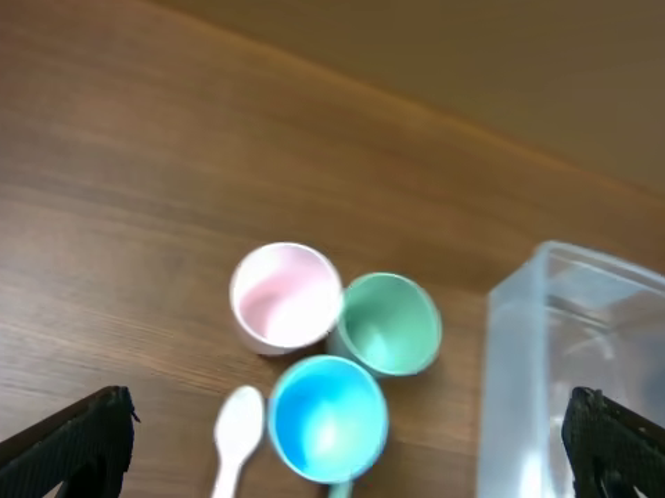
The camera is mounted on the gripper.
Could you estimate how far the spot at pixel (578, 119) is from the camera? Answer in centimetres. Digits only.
52.2
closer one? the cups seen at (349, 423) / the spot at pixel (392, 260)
cups seen at (349, 423)
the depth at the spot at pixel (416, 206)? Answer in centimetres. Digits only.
48.0
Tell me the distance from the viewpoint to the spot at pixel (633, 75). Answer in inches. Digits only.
18.0
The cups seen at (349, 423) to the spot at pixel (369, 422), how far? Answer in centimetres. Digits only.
2.1
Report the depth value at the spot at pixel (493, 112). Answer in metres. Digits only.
0.539
